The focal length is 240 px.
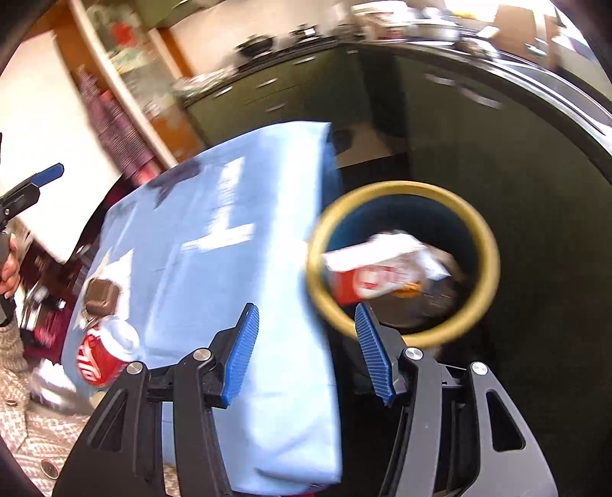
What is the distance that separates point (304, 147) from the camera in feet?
1.35

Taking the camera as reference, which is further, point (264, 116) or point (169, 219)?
point (264, 116)

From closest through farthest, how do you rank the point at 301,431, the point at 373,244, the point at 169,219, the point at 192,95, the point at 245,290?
the point at 301,431, the point at 245,290, the point at 373,244, the point at 169,219, the point at 192,95

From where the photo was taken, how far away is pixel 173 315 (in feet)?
0.82

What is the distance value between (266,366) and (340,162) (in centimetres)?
154.2

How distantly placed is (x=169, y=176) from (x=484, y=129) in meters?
0.77

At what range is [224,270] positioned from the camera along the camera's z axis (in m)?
0.27

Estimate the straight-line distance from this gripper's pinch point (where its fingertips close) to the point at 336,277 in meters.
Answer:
0.12

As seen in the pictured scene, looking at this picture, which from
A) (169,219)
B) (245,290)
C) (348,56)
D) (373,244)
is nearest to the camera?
(245,290)

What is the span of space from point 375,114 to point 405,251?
1409mm

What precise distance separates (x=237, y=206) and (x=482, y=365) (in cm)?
33.2

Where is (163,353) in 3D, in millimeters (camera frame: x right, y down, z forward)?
(-164, 118, 223)

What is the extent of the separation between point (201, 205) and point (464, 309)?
408mm

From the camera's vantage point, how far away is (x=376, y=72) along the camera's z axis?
35.11 inches

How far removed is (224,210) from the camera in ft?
1.11

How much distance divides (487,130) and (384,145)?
112.6cm

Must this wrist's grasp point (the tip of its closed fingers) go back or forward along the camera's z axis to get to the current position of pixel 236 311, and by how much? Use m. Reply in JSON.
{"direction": "forward", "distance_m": 0.096}

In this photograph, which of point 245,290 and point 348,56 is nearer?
point 245,290

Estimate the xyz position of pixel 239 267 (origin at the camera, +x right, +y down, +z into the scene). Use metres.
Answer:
(-0.073, 0.017, 0.259)

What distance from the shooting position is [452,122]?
1.633 ft

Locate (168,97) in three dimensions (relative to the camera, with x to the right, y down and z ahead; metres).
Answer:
(-0.996, -1.136, 1.237)

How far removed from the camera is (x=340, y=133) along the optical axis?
5.714ft

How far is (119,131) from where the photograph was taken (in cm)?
93.7

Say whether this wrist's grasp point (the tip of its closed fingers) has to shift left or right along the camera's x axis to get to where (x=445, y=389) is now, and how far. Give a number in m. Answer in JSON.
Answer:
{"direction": "right", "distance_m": 0.048}

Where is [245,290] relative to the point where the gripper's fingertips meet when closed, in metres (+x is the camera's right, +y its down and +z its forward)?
(-0.061, 0.003, 0.107)

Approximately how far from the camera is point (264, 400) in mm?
172

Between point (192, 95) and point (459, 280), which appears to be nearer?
point (459, 280)
